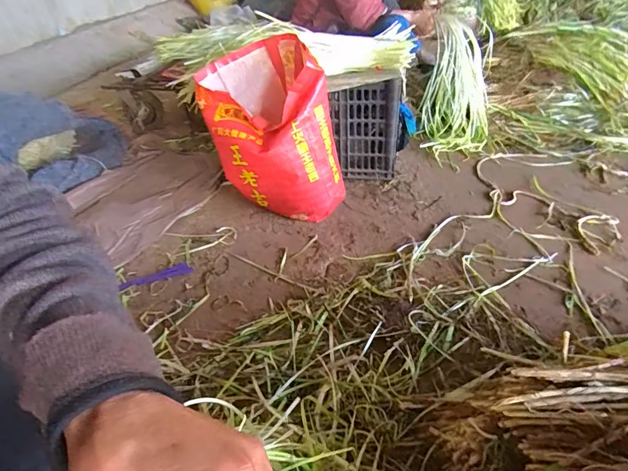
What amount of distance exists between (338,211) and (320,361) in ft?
1.578

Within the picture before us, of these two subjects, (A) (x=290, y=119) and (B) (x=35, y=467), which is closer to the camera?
(B) (x=35, y=467)

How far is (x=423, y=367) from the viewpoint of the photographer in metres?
0.691

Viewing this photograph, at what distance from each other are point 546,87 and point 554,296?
3.117 feet

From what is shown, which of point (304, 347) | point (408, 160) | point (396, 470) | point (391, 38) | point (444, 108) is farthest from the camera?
point (444, 108)

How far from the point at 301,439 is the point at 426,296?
16.13 inches

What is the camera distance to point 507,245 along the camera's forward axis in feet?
3.121

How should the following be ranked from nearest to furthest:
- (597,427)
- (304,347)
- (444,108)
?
(597,427) < (304,347) < (444,108)

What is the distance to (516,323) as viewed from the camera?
0.763 metres

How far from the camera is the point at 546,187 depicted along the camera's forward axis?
1.164 m

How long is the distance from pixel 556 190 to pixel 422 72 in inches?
45.87

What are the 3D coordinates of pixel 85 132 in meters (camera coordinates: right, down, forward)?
(-0.814, -0.366, 1.457)

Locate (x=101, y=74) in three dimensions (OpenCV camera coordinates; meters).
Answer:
(-1.174, -0.890, 2.256)

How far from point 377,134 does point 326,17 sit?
0.751 meters

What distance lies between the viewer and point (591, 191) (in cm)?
114.4

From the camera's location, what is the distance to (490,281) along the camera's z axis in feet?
2.858

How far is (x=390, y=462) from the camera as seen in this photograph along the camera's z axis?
1.803 feet

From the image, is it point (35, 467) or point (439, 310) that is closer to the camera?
point (35, 467)

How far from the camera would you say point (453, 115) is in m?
1.447

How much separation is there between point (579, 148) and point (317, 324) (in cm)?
115.5

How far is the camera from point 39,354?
0.199 metres

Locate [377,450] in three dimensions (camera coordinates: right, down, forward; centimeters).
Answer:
(8.6, 29.0, 55.1)

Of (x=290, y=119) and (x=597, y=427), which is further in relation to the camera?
(x=290, y=119)
